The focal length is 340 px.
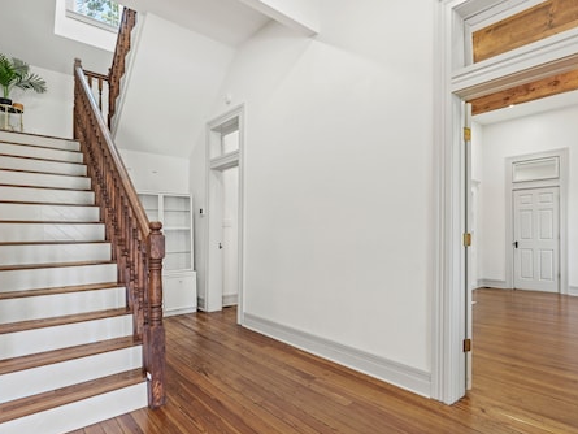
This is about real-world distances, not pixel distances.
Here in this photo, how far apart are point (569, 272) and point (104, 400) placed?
6.69 meters

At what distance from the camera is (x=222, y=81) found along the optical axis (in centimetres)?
493

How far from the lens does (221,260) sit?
5090mm

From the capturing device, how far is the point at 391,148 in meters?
2.56

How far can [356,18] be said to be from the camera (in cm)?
293

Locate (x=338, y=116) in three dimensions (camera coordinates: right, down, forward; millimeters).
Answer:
(461, -888, 3069)

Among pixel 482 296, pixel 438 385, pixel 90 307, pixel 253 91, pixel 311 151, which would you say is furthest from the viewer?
pixel 482 296

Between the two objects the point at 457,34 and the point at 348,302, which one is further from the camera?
the point at 348,302

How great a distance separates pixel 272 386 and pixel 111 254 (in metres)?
1.92

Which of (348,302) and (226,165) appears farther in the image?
(226,165)

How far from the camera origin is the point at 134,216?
8.57ft

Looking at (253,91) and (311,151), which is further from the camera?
(253,91)

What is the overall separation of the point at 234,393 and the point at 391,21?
299 centimetres

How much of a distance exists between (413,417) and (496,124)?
648cm

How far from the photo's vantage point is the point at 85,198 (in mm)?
3951

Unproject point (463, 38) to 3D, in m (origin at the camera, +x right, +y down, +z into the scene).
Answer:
(1.22, -1.23, 2.29)

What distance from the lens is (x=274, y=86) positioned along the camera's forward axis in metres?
3.92

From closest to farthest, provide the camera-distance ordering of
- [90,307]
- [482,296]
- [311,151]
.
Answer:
1. [90,307]
2. [311,151]
3. [482,296]

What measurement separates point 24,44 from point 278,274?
506 cm

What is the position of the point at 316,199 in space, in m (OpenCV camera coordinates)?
(0.28, -0.16, 3.28)

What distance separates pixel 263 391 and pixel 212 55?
13.5 ft

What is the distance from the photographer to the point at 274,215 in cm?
384

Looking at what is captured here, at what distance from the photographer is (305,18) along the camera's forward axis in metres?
3.26
